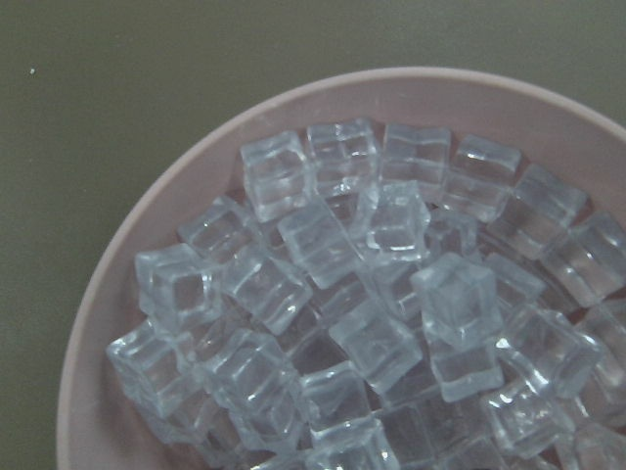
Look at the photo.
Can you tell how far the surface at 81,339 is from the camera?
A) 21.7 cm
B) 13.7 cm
B

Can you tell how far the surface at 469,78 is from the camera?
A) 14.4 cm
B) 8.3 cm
A

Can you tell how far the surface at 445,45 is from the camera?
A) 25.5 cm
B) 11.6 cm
A

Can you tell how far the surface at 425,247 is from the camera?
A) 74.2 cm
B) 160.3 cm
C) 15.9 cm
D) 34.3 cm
C

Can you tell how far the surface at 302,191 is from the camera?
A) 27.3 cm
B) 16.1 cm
B

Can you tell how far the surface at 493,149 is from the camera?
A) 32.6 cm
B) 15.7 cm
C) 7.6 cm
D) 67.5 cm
B

